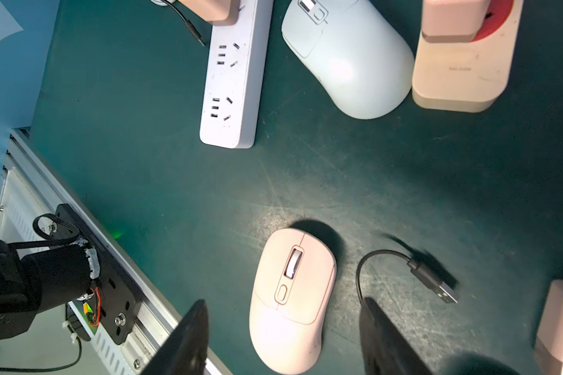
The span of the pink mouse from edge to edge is 0.056 m.
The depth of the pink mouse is 0.190 m.
